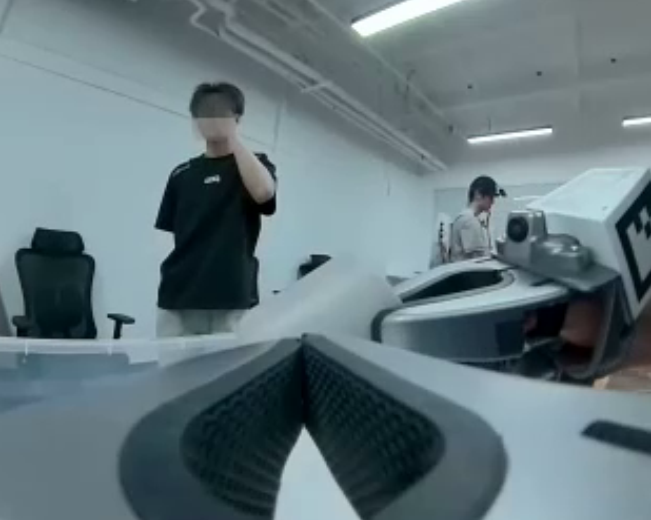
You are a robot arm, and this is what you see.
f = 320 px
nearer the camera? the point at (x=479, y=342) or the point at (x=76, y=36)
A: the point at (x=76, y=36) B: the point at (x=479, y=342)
B
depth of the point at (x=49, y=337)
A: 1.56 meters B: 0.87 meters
A
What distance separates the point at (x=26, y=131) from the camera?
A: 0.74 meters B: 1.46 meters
B
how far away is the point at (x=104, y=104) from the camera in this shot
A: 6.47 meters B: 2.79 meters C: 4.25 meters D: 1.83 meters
D
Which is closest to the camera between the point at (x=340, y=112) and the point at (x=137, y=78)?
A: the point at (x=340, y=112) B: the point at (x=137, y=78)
B
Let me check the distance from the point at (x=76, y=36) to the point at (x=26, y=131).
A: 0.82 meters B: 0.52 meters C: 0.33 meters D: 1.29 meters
A
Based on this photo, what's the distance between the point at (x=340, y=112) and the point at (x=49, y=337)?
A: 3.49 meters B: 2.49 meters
A
